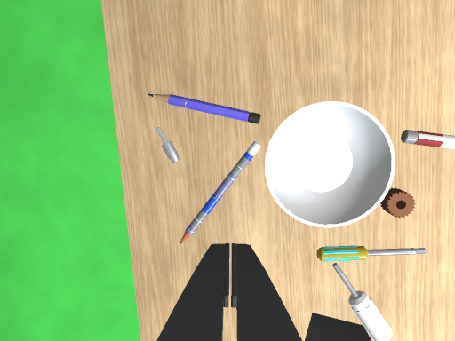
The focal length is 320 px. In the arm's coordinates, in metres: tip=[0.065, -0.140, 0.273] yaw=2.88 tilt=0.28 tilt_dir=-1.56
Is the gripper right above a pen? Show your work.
Pen: pixel (221, 190)
Where the gripper would land: (245, 177)
Gap right in the image ~ -0.024 m
Gap up in the image ~ -0.013 m
Image right, in the arm's axes = (cos(yaw), sin(yaw)) = (cos(2.88), sin(2.88)) = (-0.966, 0.259)
Image up, in the arm's axes = (-sin(yaw), cos(yaw)) = (-0.259, -0.966)
Move = gap right * image right + gap up * image up = -0.024 * (-0.966, 0.259) + (-0.013) * (-0.259, -0.966) = (0.027, 0.006) m
Goal = tip + move = (0.065, -0.140) + (0.027, 0.006) = (0.092, -0.134) m
Length of the move = sqrt(0.027**2 + 0.006**2) = 0.028 m
Lined up (within 0.02 m)? 0.028 >= 0.02, so no
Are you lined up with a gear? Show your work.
Gear: pixel (402, 205)
Where the gripper would land: (245, 177)
Gap right in the image ~ 0.148 m
Gap up in the image ~ -0.022 m
Image right, in the arm's axes = (cos(yaw), sin(yaw)) = (cos(2.88), sin(2.88)) = (-0.966, 0.259)
Image up, in the arm's axes = (-sin(yaw), cos(yaw)) = (-0.259, -0.966)
Move = gap right * image right + gap up * image up = 0.148 * (-0.966, 0.259) + (-0.022) * (-0.259, -0.966) = (-0.137, 0.060) m
Goal = tip + move = (0.065, -0.140) + (-0.137, 0.060) = (-0.072, -0.080) m
Length of the move = sqrt((-0.137)**2 + 0.060**2) = 0.150 m
Lined up (within 0.02 m)? 0.150 >= 0.02, so no
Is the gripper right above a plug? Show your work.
Plug: pixel (168, 147)
Where the gripper would land: (245, 177)
Gap right in the image ~ -0.076 m
Gap up in the image ~ 0.030 m
Image right, in the arm's axes = (cos(yaw), sin(yaw)) = (cos(2.88), sin(2.88)) = (-0.966, 0.259)
Image up, in the arm's axes = (-sin(yaw), cos(yaw)) = (-0.259, -0.966)
Move = gap right * image right + gap up * image up = -0.076 * (-0.966, 0.259) + 0.030 * (-0.259, -0.966) = (0.066, -0.049) m
Goal = tip + move = (0.065, -0.140) + (0.066, -0.049) = (0.131, -0.189) m
Length of the move = sqrt(0.066**2 + (-0.049)**2) = 0.082 m
Lined up (within 0.02 m)? 0.082 >= 0.02, so no
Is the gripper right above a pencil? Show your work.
Pencil: pixel (209, 107)
Where the gripper would land: (245, 177)
Gap right in the image ~ -0.036 m
Gap up in the image ~ 0.069 m
Image right, in the arm's axes = (cos(yaw), sin(yaw)) = (cos(2.88), sin(2.88)) = (-0.966, 0.259)
Image up, in the arm's axes = (-sin(yaw), cos(yaw)) = (-0.259, -0.966)
Move = gap right * image right + gap up * image up = -0.036 * (-0.966, 0.259) + 0.069 * (-0.259, -0.966) = (0.017, -0.076) m
Goal = tip + move = (0.065, -0.140) + (0.017, -0.076) = (0.082, -0.216) m
Length of the move = sqrt(0.017**2 + (-0.076)**2) = 0.078 m
Lined up (within 0.02 m)? 0.078 >= 0.02, so no
